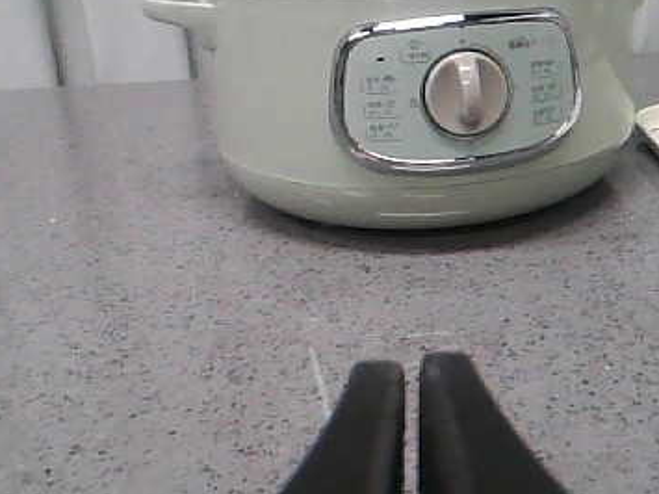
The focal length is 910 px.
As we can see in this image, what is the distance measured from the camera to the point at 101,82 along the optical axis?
879 mm

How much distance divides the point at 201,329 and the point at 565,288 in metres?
0.164

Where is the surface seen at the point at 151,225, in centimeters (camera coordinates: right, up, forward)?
(-10.1, 1.3, 53.5)

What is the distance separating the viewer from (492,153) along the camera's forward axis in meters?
0.429

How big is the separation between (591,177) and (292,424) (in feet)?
0.750

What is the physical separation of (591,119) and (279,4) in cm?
16.7

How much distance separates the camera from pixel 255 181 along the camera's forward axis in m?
0.491

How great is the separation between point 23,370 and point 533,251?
0.239 meters

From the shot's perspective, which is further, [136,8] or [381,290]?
[136,8]

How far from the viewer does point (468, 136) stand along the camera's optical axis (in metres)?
0.422

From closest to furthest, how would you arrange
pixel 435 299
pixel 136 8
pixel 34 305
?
pixel 435 299 → pixel 34 305 → pixel 136 8

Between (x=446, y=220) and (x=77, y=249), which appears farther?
(x=77, y=249)

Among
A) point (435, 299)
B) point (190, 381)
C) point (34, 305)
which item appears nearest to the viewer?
point (190, 381)

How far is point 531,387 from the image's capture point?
347 mm

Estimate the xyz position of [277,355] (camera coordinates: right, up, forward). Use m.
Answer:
(-0.021, -0.045, 0.387)

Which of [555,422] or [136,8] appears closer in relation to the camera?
[555,422]

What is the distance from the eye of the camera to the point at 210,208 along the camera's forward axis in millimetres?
548

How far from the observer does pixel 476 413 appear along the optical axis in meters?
0.100

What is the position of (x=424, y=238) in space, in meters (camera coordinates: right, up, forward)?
(0.050, 0.004, 0.480)

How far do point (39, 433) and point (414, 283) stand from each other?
0.173 meters

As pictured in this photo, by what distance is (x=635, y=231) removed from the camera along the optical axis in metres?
0.462

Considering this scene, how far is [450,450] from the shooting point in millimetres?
92

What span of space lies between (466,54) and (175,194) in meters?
0.237
